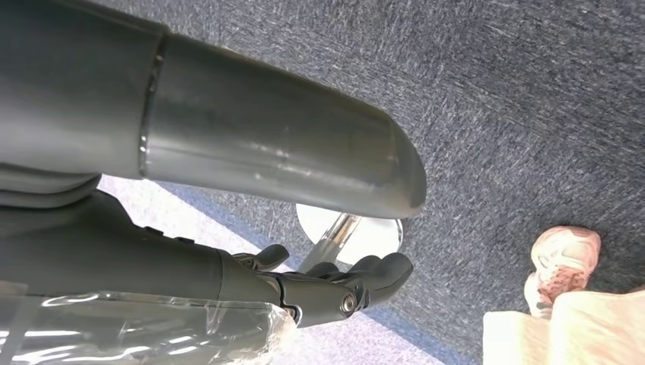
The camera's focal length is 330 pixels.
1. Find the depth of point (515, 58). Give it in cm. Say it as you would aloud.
Fifty-one centimetres
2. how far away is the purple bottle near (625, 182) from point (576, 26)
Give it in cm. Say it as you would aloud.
Not in this picture
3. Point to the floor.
(516, 115)
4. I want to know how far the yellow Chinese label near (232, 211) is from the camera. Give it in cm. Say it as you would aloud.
Yellow Chinese label not found
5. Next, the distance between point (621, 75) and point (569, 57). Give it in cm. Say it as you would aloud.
Seven centimetres
